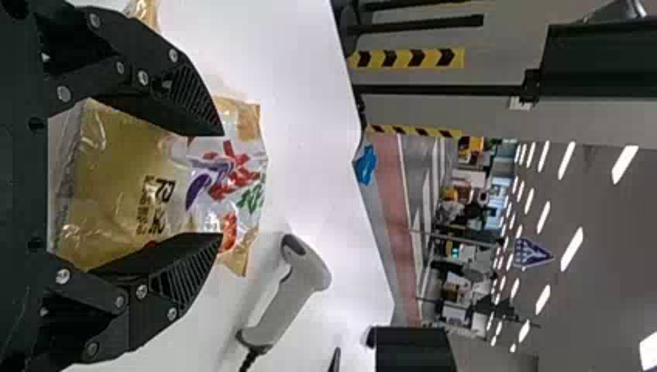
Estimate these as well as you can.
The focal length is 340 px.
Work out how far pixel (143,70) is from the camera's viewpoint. ~19.3 cm
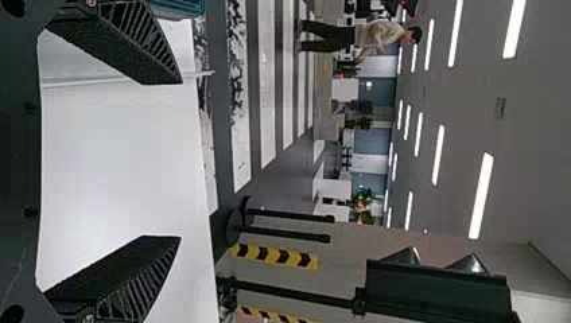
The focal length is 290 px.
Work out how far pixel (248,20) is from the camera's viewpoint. ~270.2 cm
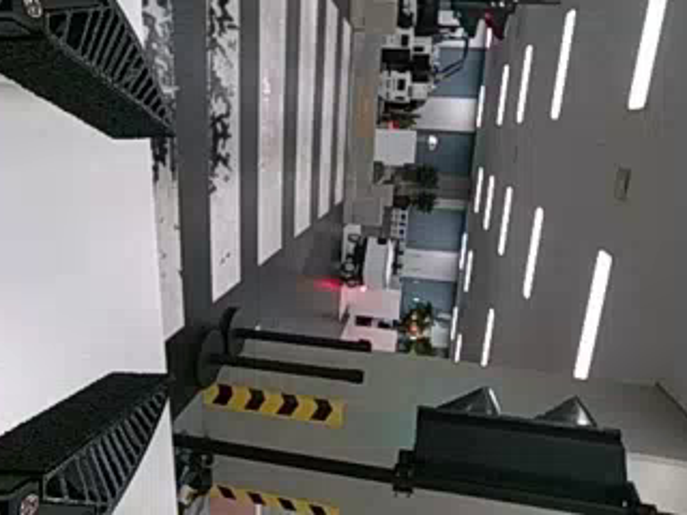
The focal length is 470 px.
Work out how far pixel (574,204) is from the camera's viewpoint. ~492.5 cm
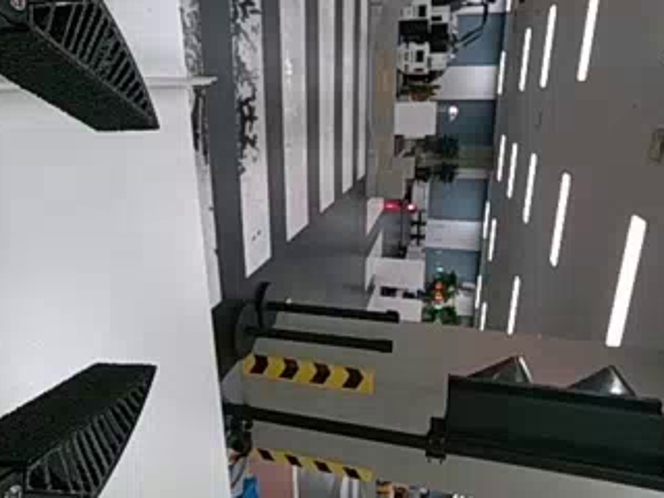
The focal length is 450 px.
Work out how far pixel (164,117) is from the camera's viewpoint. ~55.4 cm
